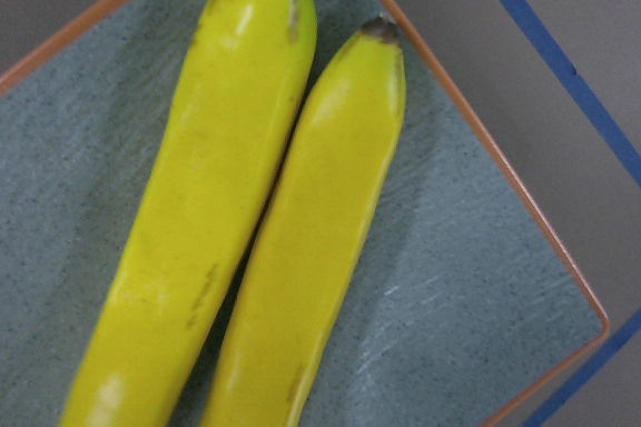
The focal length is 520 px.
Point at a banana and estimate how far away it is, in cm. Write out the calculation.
Position in the image: (236, 101)
Endpoints: (149, 178), (259, 215)
Span in pixels = √((259 − 149)² + (215 − 178)²) = 116 px
True span ≈ 3.6 cm
Distance = focal length × true span ÷ span in pixels = 520 × 3.6 ÷ 116 = 16.1 cm
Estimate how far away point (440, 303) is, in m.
0.207
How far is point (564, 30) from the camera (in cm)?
25.3
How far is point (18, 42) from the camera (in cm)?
21.3
